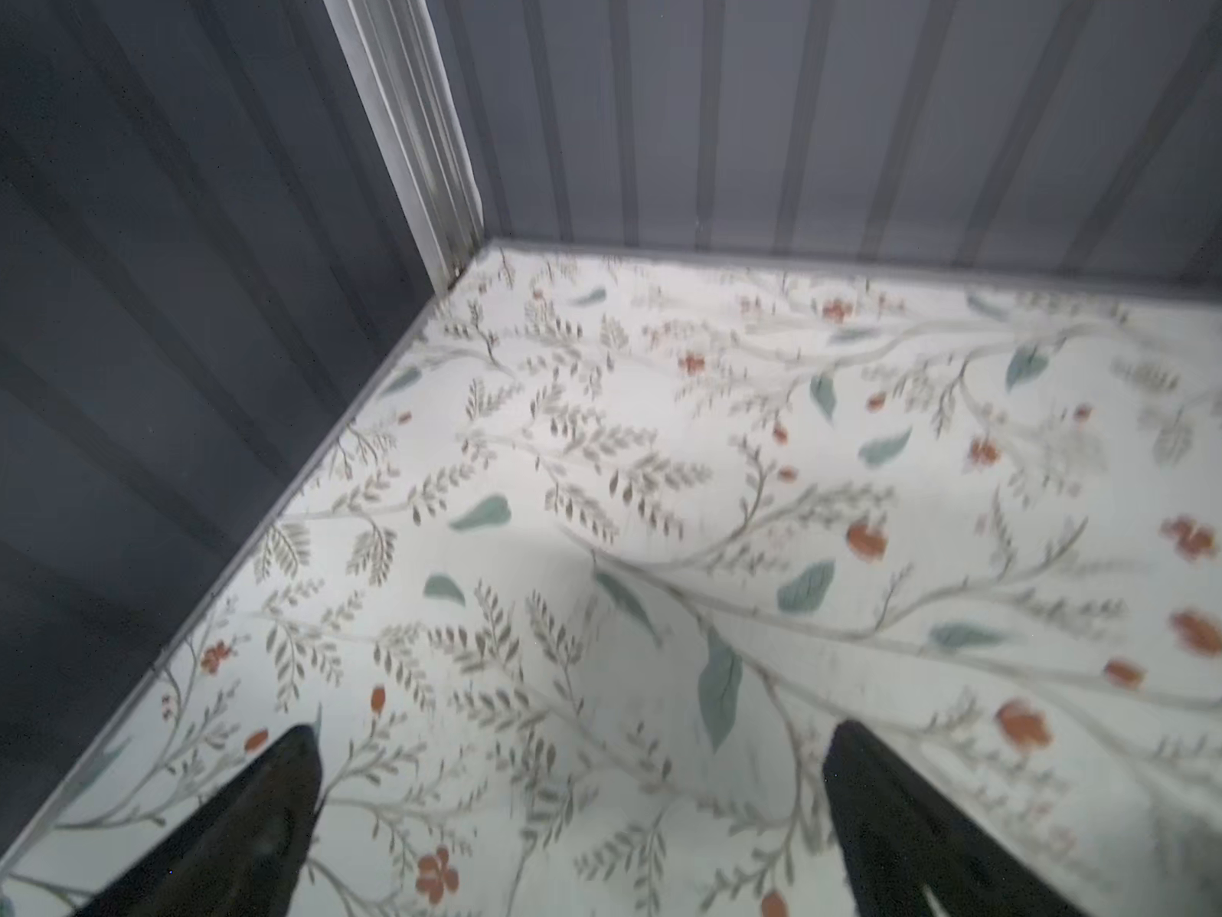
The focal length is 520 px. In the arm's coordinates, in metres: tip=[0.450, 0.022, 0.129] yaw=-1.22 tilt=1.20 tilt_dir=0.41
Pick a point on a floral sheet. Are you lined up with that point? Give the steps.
Floral sheet: at (691, 512)
Where the gripper would land if lowered straight down: (610, 843)
Offset right in the picture ≈ 0.045 m
Offset up in the picture ≈ 0.117 m
Picture right, in the arm's axes = (cos(yaw), sin(yaw)) = (cos(-1.22), sin(-1.22)) = (0.344, -0.939)
Picture up, in the arm's axes = (-sin(yaw), cos(yaw)) = (0.939, 0.344)
Move = offset right · picture right + offset up · picture up = 0.045 · (0.344, -0.939) + 0.117 · (0.939, 0.344) = (0.125, -0.002) m
Target = tip + move = (0.450, 0.022) + (0.125, -0.002) = (0.575, 0.020) m
Length of the move = √(0.125² + (-0.002)²) = 0.125 m
Lined up (within 0.02 m)? 0.125 ≥ 0.02, so no
